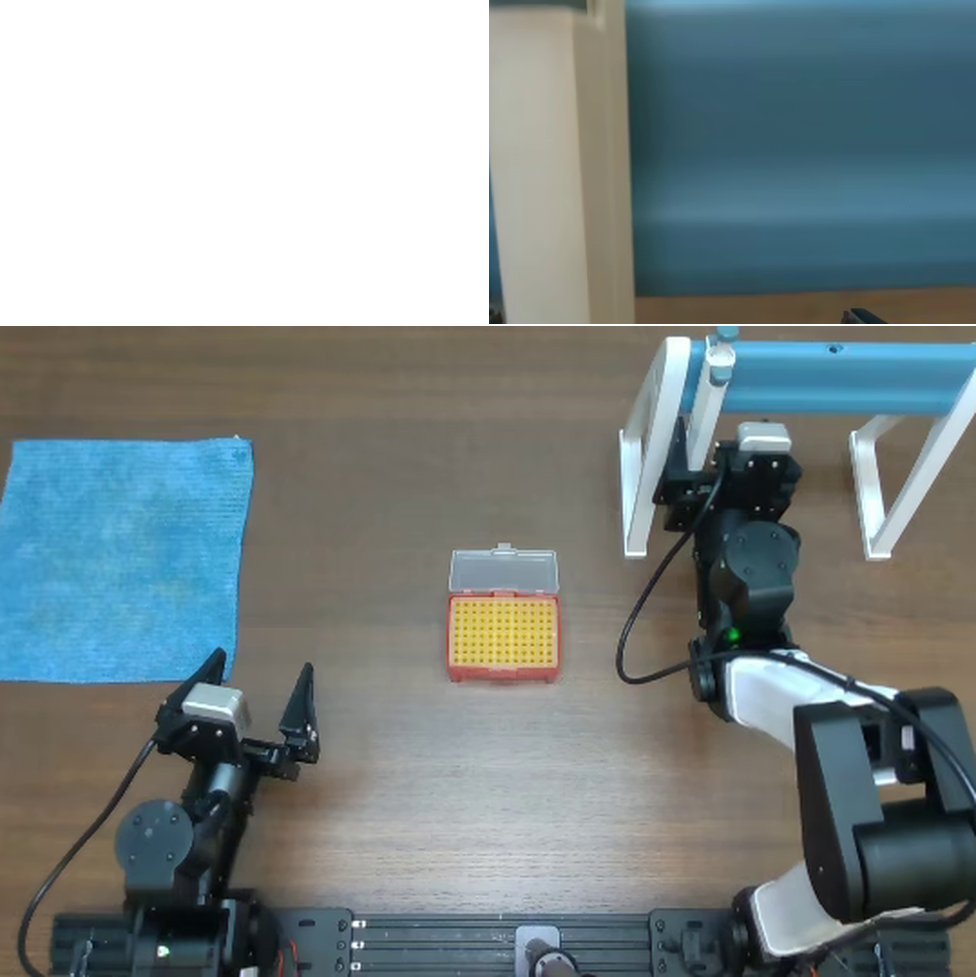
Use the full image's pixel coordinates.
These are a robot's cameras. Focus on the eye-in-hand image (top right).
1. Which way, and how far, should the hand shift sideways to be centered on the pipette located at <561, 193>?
About 20mm left.
